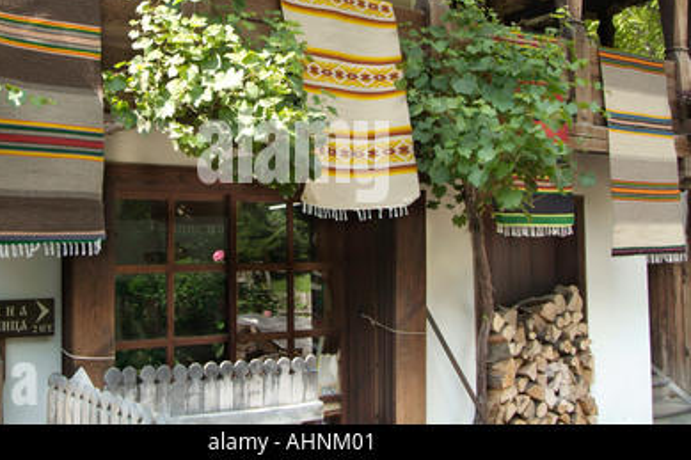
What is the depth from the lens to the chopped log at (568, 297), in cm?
607.4
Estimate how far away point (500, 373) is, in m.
5.402
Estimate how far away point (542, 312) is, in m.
5.832
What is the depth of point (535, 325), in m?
5.766
